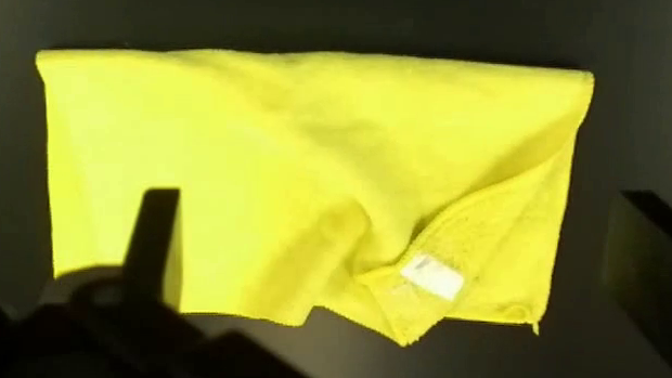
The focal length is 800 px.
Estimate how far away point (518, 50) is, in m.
0.440
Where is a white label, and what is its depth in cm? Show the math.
Pixel: (435, 278)
Edges: (407, 262), (460, 291)
Apparent size = √((460 − 407)² + (291 − 262)²) = 60 px
Real size ≈ 3.7 cm
Distance = focal length × real size ÷ apparent size = 800 × 3.7 ÷ 60 = 49.3 cm
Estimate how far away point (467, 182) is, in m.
0.456
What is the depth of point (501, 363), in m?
0.507
